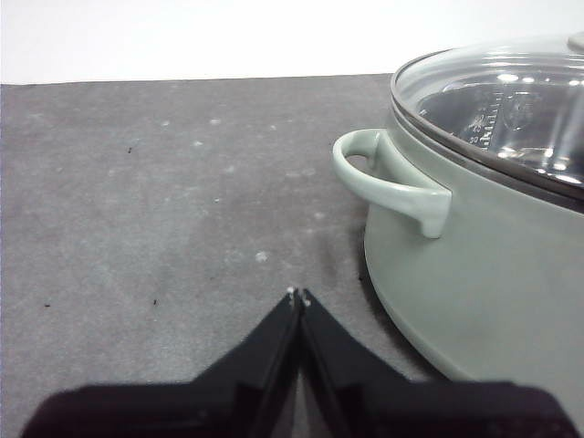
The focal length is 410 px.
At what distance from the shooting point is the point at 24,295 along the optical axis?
0.292 meters

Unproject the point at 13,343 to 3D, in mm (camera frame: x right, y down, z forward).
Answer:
(-178, 77, 258)

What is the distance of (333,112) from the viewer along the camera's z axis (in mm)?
580

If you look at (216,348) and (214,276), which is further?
(214,276)

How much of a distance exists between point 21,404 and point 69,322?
0.189ft

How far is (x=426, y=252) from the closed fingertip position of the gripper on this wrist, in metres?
0.086

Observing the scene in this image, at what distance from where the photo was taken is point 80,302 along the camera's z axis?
0.940 feet

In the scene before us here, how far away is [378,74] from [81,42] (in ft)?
1.608

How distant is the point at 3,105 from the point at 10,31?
13.2 centimetres

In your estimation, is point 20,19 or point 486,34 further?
point 486,34

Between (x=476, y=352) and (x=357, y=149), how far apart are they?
0.116m

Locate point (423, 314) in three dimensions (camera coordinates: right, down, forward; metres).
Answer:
(0.063, 0.048, 0.211)

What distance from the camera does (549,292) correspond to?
15.4 cm

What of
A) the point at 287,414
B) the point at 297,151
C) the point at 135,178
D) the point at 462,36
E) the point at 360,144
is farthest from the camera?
the point at 462,36

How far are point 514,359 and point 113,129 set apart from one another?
516 millimetres

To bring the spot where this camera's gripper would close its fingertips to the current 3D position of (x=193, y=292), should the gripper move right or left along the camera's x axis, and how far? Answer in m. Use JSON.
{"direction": "left", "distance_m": 0.074}

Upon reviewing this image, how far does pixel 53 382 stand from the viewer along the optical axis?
0.775ft

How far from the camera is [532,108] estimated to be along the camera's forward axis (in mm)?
313

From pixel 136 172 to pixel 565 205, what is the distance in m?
0.400

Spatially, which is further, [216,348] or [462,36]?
[462,36]

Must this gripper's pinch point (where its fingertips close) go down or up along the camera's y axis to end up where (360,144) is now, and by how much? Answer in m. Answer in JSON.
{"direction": "up", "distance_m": 0.068}

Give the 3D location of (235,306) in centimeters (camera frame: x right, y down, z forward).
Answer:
(-4.3, 5.9, 28.3)

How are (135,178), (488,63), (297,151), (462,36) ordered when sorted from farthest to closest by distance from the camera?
(462,36) → (297,151) → (135,178) → (488,63)

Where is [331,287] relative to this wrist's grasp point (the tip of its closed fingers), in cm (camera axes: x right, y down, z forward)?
(2.4, 2.2, 16.5)

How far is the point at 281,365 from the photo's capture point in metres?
0.093

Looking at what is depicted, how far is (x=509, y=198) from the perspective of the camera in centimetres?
15.3

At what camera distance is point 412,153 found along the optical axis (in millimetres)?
192
